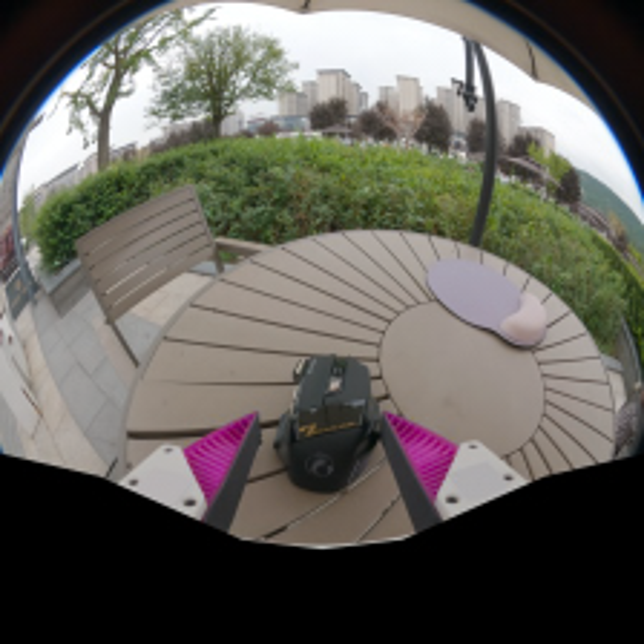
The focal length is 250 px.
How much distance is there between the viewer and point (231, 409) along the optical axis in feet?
0.724

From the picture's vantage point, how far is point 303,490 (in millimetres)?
166

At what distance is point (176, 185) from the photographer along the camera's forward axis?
189.6 cm

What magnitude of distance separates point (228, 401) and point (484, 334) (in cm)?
33.4

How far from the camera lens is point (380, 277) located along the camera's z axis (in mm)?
401

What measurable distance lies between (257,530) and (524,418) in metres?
0.292

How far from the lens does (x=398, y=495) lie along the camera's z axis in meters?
0.160

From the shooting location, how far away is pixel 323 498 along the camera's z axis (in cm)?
16.0

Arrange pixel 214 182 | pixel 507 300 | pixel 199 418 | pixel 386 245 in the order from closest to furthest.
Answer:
1. pixel 199 418
2. pixel 507 300
3. pixel 386 245
4. pixel 214 182

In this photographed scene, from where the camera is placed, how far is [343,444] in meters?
0.152

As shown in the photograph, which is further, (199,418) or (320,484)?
(199,418)

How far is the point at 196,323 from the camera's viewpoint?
313 millimetres

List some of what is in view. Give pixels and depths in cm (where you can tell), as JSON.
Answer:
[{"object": "wooden bench", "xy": [130, 254], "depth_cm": 59.3}, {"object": "green hedge", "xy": [346, 188], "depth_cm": 163.5}, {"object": "round pinkish mouse mat", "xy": [490, 294], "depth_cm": 37.4}, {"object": "black computer mouse", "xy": [329, 421]}, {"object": "round wooden slatted table", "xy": [260, 332], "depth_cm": 30.3}, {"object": "thin pole", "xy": [490, 130]}]

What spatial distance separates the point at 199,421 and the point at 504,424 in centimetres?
31.3

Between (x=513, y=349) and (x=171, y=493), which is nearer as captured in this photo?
(x=171, y=493)

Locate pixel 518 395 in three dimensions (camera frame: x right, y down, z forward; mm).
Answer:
(238, 90, 223)

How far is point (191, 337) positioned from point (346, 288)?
0.231 metres

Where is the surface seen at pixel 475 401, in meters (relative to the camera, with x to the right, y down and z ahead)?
(0.165, 0.086, 0.224)
